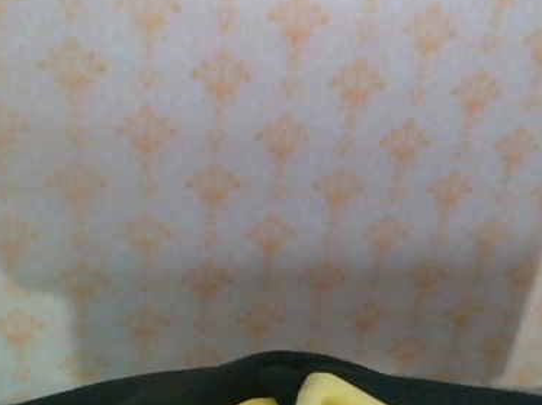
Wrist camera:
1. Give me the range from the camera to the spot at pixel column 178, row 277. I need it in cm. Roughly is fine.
67
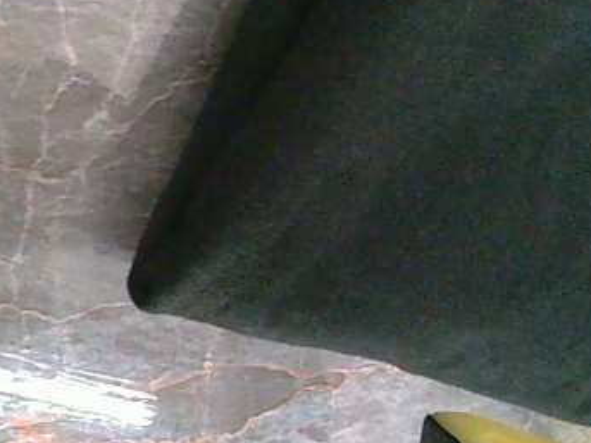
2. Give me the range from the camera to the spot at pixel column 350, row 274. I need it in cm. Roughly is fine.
13
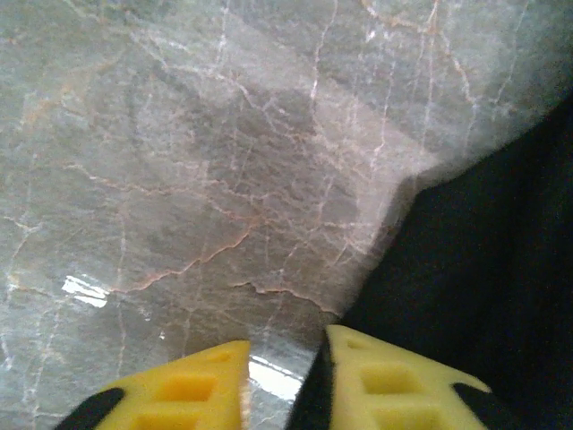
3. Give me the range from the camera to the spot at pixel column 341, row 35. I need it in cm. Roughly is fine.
8
